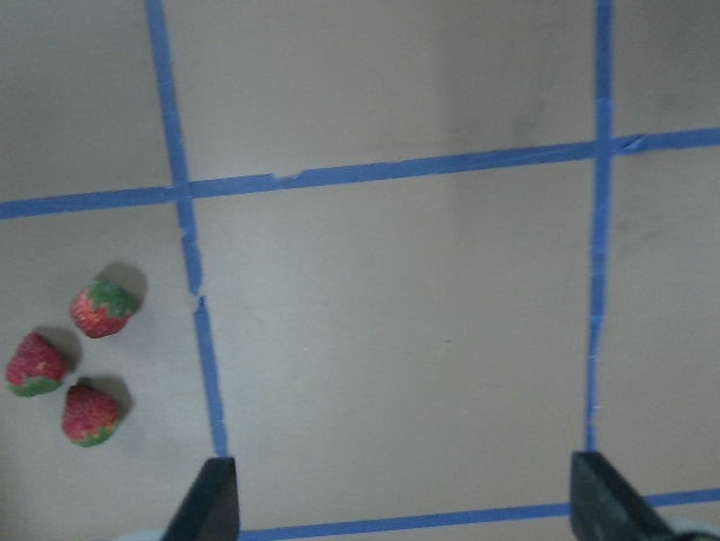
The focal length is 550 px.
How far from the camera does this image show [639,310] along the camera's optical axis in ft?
1.11

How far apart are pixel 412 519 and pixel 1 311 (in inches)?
11.63

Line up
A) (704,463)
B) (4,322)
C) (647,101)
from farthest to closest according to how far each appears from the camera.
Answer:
(704,463)
(4,322)
(647,101)

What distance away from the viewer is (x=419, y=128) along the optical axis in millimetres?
312

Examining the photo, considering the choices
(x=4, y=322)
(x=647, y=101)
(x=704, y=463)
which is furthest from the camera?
(x=704, y=463)

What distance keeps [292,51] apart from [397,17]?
6.0 cm

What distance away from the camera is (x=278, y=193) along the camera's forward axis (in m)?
0.32

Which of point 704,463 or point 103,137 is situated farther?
point 704,463

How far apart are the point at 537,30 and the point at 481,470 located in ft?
0.89

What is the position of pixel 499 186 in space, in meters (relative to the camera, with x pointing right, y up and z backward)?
(0.081, 0.049, -0.320)

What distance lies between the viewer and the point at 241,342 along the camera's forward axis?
34.2 cm

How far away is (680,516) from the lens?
0.37 metres

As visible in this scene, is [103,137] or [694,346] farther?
[694,346]

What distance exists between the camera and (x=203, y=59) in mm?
303

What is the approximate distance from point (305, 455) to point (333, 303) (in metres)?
0.10

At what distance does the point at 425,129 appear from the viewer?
1.025 feet

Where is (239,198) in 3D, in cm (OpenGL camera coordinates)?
(-7.1, 4.2, -32.1)

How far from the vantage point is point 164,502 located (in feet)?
1.21

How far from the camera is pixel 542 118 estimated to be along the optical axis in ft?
1.02

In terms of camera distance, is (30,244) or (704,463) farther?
(704,463)

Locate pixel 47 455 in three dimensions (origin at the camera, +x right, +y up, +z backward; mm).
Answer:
(-205, -121, -359)

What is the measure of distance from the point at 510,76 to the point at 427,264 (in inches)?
4.56

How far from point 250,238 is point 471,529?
24.6 cm
